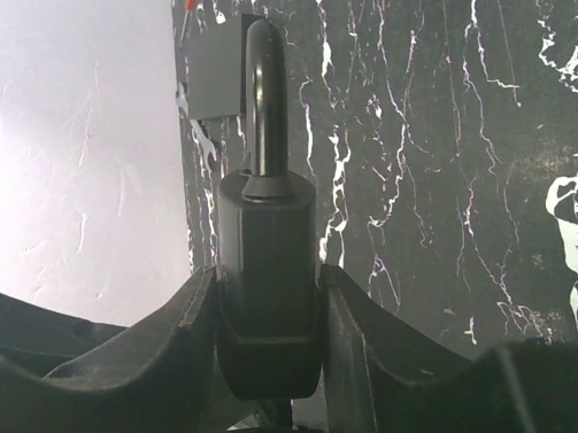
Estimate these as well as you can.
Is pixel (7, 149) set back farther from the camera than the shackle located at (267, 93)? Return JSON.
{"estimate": true}

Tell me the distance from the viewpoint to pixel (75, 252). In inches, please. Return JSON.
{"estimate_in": 28.1}

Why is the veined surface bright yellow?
It's black with white veins.

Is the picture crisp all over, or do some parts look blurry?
Some parts look blurry, especially the gripper parts close to the camera along the bottom edge.

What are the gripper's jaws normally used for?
They are used for grasping and holding objects.

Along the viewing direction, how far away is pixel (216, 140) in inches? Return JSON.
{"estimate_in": 24.5}

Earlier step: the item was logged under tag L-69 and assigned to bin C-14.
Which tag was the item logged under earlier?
The item was logged under tag L-69.

